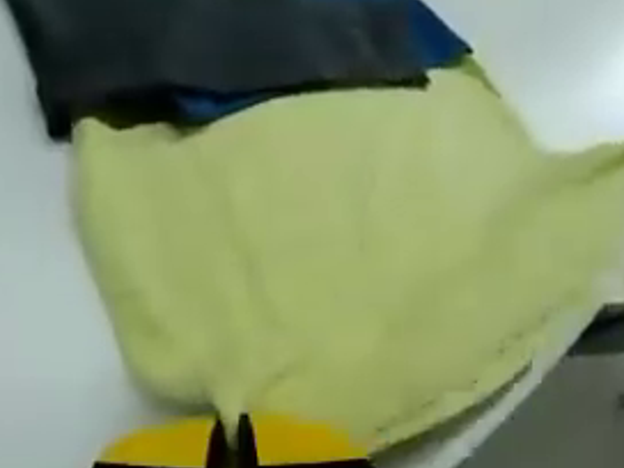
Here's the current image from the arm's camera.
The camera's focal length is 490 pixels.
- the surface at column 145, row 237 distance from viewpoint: 22 cm
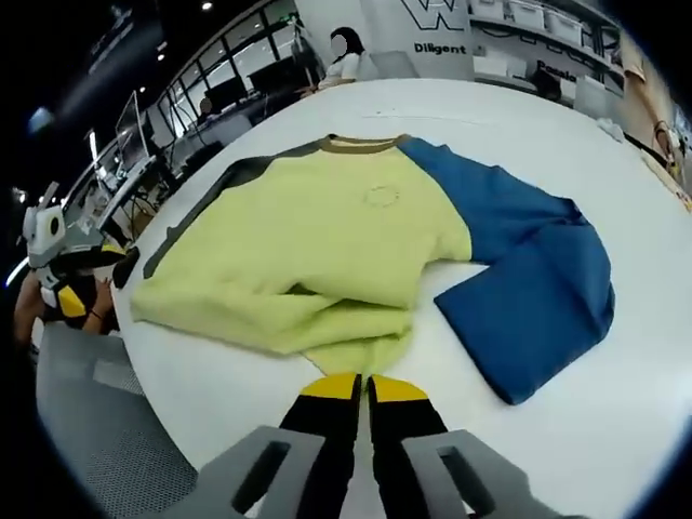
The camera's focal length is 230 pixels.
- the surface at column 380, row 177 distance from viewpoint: 23 cm
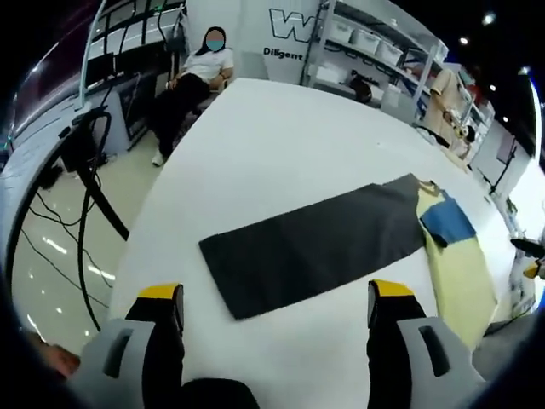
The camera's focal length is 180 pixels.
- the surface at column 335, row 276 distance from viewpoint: 17 cm
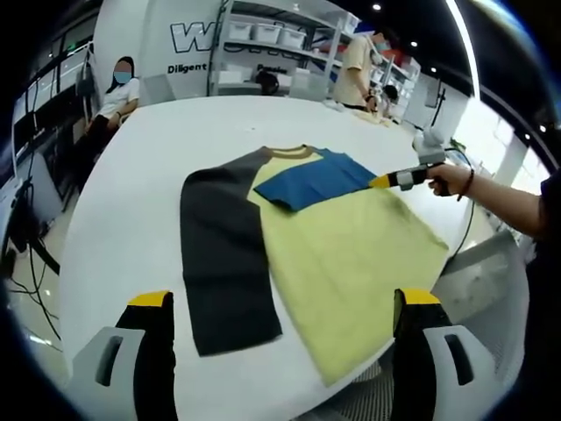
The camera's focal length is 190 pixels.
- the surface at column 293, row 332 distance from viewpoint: 16 cm
